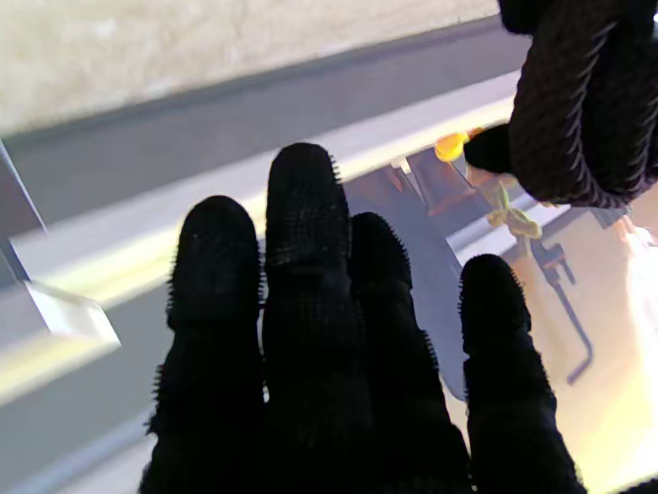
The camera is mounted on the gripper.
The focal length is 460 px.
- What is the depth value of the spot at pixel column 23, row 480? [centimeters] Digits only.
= 34.0
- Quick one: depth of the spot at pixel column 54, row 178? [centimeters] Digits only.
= 39.7
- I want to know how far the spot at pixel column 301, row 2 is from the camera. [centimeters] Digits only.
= 36.7
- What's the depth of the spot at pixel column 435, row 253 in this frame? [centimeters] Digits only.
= 47.6
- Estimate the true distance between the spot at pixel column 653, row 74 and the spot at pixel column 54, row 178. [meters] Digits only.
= 0.414
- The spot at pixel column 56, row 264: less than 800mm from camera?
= yes
